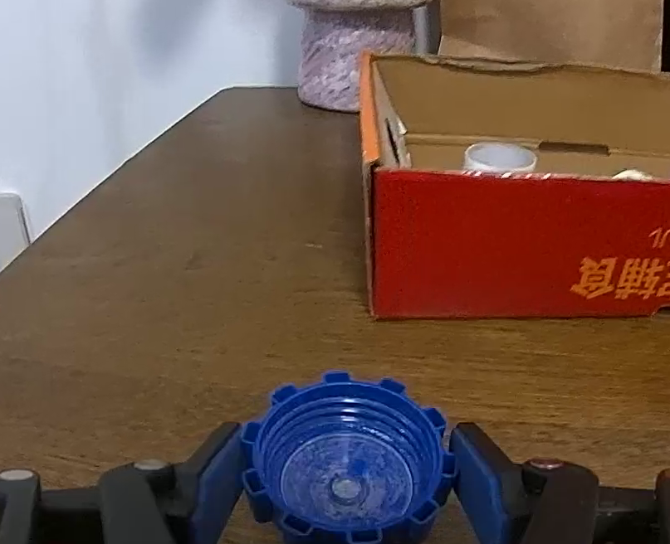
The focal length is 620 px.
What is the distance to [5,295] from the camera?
29.1cm

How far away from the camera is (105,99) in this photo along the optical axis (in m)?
0.695

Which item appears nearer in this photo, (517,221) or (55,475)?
(55,475)

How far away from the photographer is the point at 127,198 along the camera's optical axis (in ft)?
1.269

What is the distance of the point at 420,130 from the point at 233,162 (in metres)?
0.139

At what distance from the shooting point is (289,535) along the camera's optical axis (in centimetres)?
12.7

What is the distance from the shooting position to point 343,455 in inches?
5.95

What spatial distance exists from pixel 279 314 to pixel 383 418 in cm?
12.5

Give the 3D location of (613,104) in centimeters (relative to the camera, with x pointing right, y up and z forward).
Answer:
(21.2, 12.9, 42.7)

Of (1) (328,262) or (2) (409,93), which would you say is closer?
(1) (328,262)

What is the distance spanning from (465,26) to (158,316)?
40.2 centimetres

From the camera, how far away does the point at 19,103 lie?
72.2 cm

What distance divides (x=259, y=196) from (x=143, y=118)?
1.281 ft

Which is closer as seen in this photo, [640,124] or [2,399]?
[2,399]

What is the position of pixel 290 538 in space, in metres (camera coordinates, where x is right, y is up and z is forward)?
(-0.010, -0.059, 0.127)

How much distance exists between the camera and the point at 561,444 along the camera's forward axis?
20.1 cm

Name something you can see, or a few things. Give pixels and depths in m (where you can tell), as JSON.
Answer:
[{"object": "red box", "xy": [644, 246], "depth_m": 0.238}, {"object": "blue cap", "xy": [345, 473], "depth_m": 0.147}, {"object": "bench", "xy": [156, 262], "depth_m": 0.314}, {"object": "white tub", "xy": [500, 158]}]

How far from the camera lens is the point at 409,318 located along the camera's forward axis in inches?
10.41
